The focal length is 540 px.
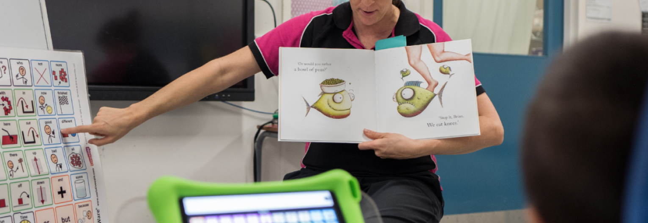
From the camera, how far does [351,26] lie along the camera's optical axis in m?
1.49

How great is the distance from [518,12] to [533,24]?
0.13 metres

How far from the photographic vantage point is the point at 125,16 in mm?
1720

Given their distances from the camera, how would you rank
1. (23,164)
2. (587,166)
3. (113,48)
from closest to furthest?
(587,166), (23,164), (113,48)

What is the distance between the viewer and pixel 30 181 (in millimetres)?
1013

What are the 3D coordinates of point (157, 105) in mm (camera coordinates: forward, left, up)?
(1247, 388, 14)

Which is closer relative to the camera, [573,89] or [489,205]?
[573,89]

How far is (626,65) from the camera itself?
0.35 metres

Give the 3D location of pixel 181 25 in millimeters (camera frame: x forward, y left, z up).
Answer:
(1838, 489, 292)

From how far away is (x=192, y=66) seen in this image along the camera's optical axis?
6.16ft

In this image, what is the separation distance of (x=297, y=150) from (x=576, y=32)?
68.5 inches

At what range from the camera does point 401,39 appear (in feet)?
4.45

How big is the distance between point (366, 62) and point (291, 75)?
19 cm

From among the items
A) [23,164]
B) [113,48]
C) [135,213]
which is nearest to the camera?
[135,213]

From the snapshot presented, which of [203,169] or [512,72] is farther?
[512,72]

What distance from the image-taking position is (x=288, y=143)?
7.09 ft

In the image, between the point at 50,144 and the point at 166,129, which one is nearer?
the point at 50,144

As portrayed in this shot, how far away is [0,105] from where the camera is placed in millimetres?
999

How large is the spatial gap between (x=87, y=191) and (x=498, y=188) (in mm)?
2189

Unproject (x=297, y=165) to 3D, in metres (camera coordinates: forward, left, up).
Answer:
(2.18, 0.11, -0.22)

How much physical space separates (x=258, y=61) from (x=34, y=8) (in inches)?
21.6

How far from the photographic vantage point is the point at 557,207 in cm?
36

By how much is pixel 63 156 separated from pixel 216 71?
43 centimetres
